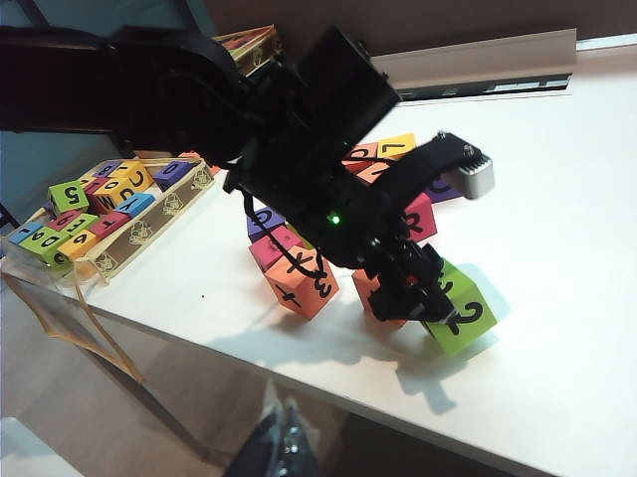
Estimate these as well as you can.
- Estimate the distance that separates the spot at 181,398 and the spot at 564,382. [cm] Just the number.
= 129.4
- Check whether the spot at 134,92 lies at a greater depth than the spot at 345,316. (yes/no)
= No.
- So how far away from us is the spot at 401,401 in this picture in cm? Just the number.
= 37.8
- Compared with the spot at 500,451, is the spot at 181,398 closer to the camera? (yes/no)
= No.
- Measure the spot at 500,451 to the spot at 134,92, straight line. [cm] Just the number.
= 33.4
